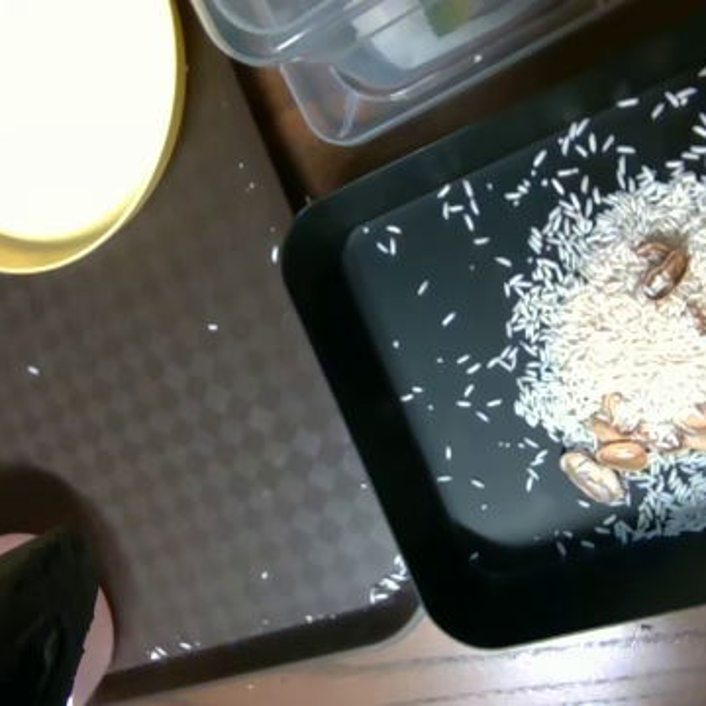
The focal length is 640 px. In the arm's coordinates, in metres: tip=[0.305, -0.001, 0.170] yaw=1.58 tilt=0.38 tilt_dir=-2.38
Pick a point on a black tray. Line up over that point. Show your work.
Black tray: at (508, 597)
Going straight down, the gripper lands at: (515, 372)
Error right in the picture ≈ 0.001 m
Error up in the picture ≈ -0.098 m
Picture right, in the arm's axes = (cos(yaw), sin(yaw)) = (cos(1.58), sin(1.58)) = (-0.009, 1.000)
Picture up, in the arm's axes = (-sin(yaw), cos(yaw)) = (-1.000, -0.009)
Move = error right * picture right + error up * picture up = 0.001 * (-0.009, 1.000) + (-0.098) * (-1.000, -0.009) = (0.098, 0.002) m
Goal = tip + move = (0.305, -0.001) + (0.098, 0.002) = (0.403, 0.001) m
Distance to move = sqrt(0.098^2 + 0.002^2) = 0.098 m
Lined up to begin with (within 0.02 m)? 0.098 >= 0.02, so no
